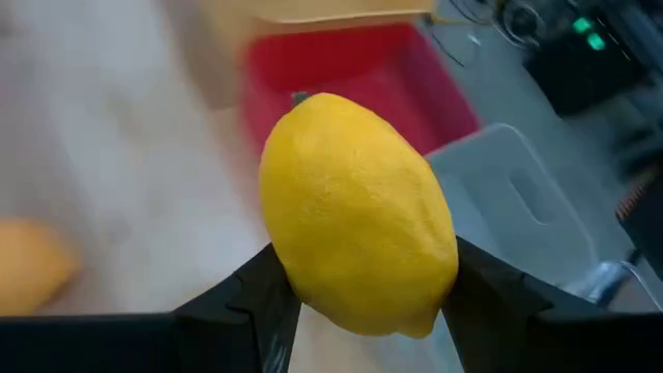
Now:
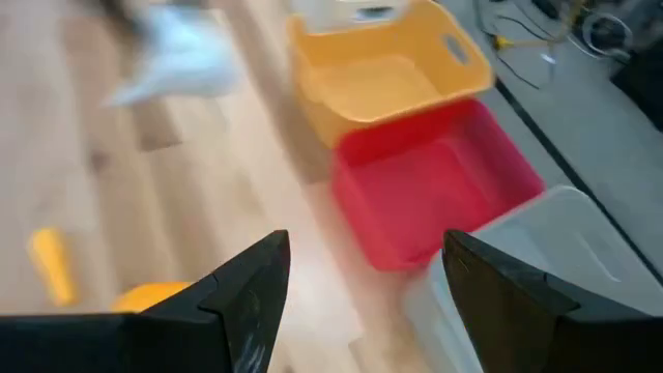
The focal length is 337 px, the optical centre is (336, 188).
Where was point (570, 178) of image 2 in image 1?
hidden
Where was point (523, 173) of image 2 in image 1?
[459, 110]
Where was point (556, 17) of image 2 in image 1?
[484, 1]
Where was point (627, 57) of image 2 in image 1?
[537, 45]
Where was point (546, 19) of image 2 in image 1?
[475, 2]
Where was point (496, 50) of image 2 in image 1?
[430, 25]
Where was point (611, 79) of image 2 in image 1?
[524, 64]
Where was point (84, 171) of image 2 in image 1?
out of view
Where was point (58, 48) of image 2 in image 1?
out of view
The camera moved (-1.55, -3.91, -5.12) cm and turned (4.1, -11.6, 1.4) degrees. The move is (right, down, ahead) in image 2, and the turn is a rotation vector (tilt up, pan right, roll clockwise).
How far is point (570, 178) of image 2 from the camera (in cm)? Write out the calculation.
In image 1: hidden, so can't triangulate
Depth by eye ≈ 160.3 cm
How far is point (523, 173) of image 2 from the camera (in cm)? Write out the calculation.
In image 1: (459, 110)
Lens distortion: small
Corrected for the turn = (459, 110) rotated by (-4.1, 11.6, -1.4) degrees = (539, 124)
Parallax in y = 124 − 173 = -49 px
Pixels from centre = 124 − 188 = -64 px
Depth = (focal length × move down − pixels from centre × move ahead) ÷ parallax = (337 × (-3.91) − (-64) × (-5.12)) ÷ (-49) = (-1317.67 − 327.68) ÷ (-49) = -1645.35 ÷ (-49) = 33.6 cm
